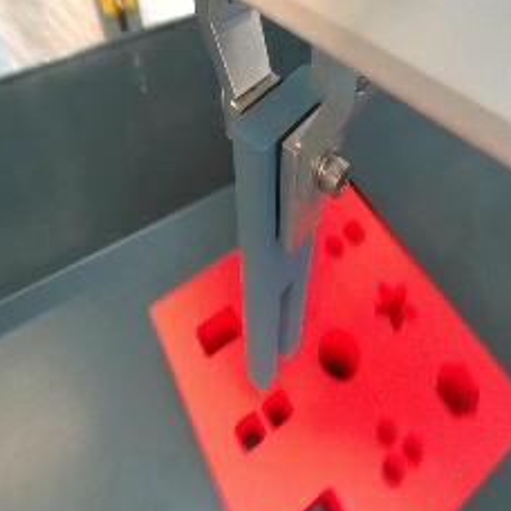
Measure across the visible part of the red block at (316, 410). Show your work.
Real size ≈ 22.8 cm
Edges: (214, 477), (459, 319)
Size in pixels = √((459 − 214)² + (477 − 319)²) = 292 px
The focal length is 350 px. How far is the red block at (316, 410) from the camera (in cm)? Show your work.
Depth = focal length × real size / size in pixels = 350 × 22.8 / 292 = 27.3 cm
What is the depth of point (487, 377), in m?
0.281
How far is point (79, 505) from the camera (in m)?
0.284
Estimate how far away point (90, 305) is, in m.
0.367
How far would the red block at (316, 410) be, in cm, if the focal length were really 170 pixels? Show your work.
Depth = focal length × real size / size in pixels = 170 × 22.8 / 292 = 13.3 cm
